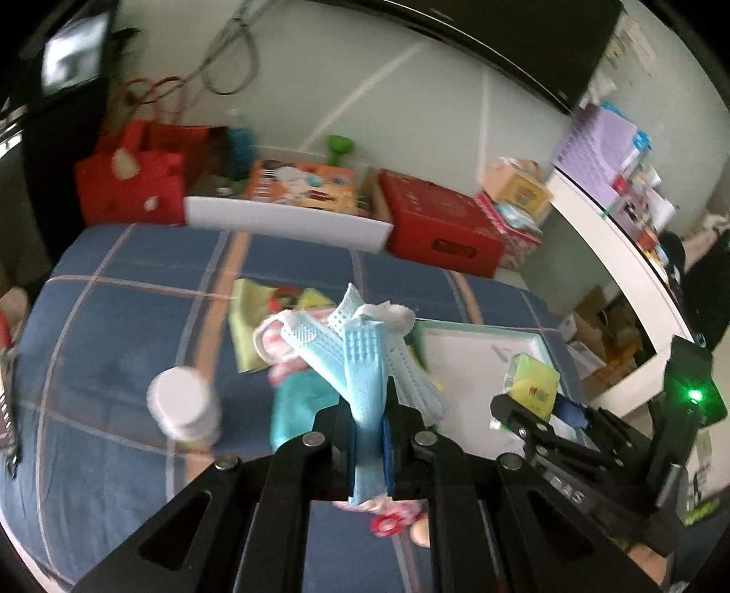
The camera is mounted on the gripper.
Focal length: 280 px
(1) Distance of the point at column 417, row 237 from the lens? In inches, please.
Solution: Roughly 24.4 in.
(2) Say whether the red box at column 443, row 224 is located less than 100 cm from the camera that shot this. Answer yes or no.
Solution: yes
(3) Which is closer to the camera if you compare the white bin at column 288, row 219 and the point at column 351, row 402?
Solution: That's the point at column 351, row 402.
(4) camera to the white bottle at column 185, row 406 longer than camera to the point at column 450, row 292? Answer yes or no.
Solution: no
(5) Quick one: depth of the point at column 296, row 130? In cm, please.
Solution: The depth is 61.2 cm.
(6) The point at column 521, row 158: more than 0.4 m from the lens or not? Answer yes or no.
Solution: yes
